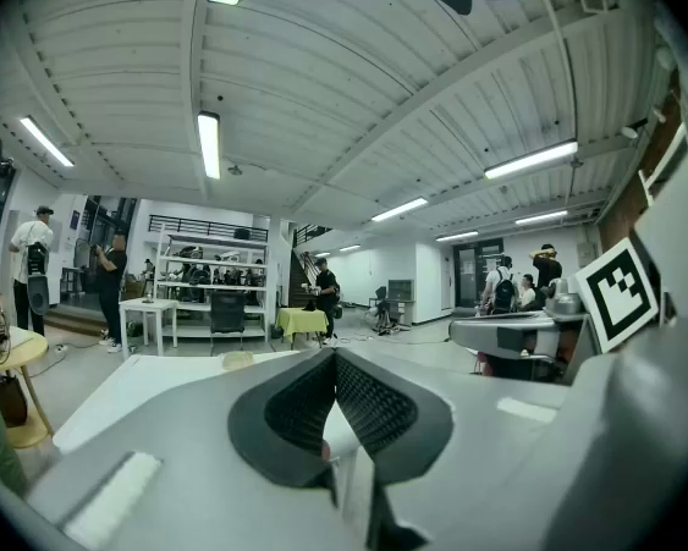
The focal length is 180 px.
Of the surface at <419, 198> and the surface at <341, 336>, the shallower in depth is the surface at <419, 198>.
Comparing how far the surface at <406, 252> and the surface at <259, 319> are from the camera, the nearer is the surface at <259, 319>.
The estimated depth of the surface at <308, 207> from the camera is 4.12 metres.
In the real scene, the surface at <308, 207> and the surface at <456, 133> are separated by 3.30 metres, point to point.
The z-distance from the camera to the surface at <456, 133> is 1.69 metres.
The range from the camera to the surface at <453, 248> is 6.43 metres.
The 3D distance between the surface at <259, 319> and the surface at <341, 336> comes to 1.83 metres.
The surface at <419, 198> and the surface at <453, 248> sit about 4.79 metres from each other.
